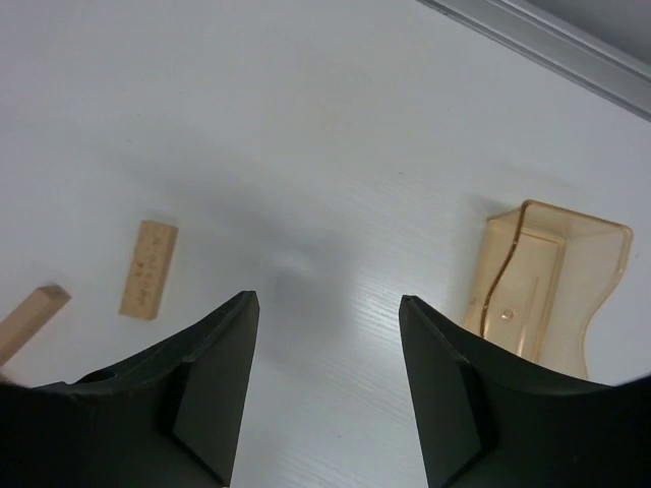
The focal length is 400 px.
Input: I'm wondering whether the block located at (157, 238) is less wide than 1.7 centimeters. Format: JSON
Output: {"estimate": false}
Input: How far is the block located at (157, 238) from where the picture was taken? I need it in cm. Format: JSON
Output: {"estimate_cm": 31.1}
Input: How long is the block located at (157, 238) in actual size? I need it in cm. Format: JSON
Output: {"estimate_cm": 7.5}
